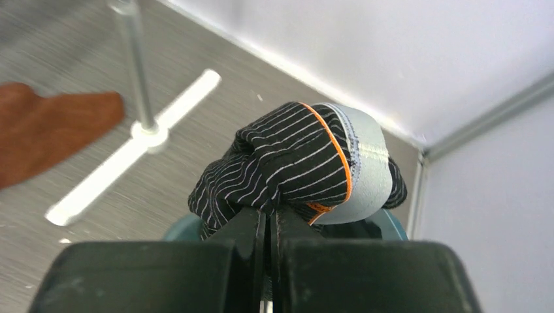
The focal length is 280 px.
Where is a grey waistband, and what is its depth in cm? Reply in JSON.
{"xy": [370, 172], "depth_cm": 11.8}
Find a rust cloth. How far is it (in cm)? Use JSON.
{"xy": [52, 125], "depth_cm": 43.3}
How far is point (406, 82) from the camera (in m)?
0.60
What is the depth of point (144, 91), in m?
0.38
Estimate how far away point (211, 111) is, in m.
0.55
